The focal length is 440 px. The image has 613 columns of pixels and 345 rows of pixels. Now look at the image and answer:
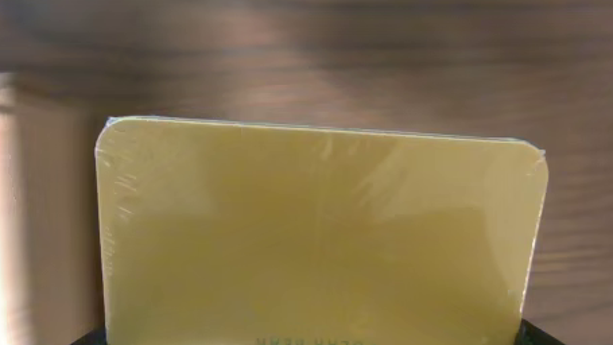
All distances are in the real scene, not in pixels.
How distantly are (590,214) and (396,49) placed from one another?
13.7 centimetres

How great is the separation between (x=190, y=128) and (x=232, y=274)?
0.086ft

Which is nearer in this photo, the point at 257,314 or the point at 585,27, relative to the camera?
the point at 257,314

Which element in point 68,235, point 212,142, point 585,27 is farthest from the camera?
point 68,235

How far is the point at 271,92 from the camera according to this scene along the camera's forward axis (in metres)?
0.241

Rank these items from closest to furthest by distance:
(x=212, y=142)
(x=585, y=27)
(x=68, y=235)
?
1. (x=212, y=142)
2. (x=585, y=27)
3. (x=68, y=235)

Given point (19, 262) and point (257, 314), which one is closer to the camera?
point (257, 314)

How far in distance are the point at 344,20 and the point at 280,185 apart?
184mm

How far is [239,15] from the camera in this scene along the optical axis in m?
0.241

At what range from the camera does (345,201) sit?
0.075 meters

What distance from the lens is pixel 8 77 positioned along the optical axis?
0.250m

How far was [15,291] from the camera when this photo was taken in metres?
0.257

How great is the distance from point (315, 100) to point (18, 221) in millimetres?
188

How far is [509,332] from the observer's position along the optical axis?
7.9cm

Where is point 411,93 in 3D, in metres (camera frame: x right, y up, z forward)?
(0.056, 0.042, 0.236)

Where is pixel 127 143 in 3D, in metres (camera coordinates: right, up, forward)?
(-0.030, 0.005, 0.073)

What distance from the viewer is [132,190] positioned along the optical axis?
7.4cm

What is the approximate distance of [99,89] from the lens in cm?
24.7

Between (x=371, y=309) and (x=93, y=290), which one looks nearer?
(x=371, y=309)

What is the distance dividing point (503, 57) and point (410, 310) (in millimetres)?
196

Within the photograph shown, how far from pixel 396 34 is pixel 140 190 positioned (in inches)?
7.64

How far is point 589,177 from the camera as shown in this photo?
23.2cm

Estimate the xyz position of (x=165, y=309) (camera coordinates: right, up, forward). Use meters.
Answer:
(-0.026, -0.025, 0.078)
